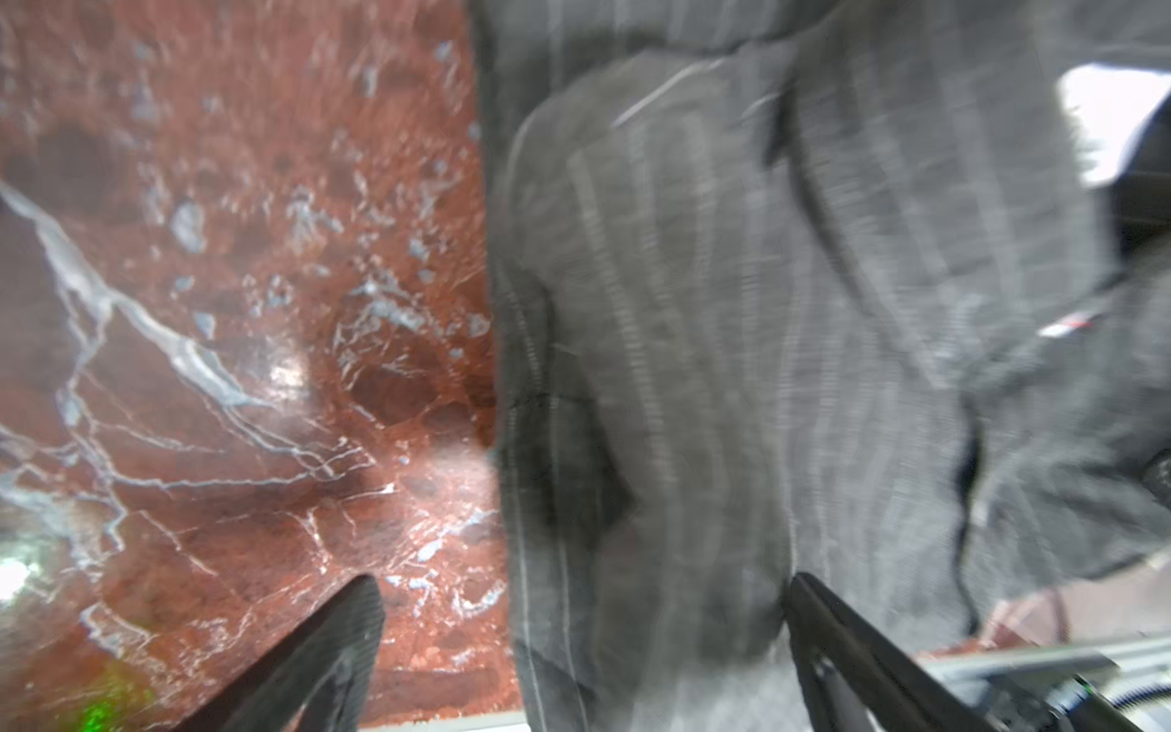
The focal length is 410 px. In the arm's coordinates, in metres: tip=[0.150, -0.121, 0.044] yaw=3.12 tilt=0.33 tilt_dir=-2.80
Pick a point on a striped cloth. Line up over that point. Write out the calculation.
Striped cloth: at (799, 237)
Where the gripper would land: (540, 492)
Offset right in the picture: about 0.054 m
Offset up in the picture: about 0.073 m
Picture right, in the arm's axes = (cos(yaw), sin(yaw)) = (cos(3.12), sin(3.12)) = (-1.000, 0.022)
Picture up, in the arm's axes = (-sin(yaw), cos(yaw)) = (-0.022, -1.000)
Move = offset right * picture right + offset up * picture up = 0.054 * (-1.000, 0.022) + 0.073 * (-0.022, -1.000) = (-0.056, -0.072) m
Goal = tip + move = (0.150, -0.121) + (-0.056, -0.072) = (0.094, -0.193) m
Distance to move = sqrt((-0.056)^2 + (-0.072)^2) = 0.091 m
Lined up to begin with (within 0.02 m)? 0.091 >= 0.02, so no
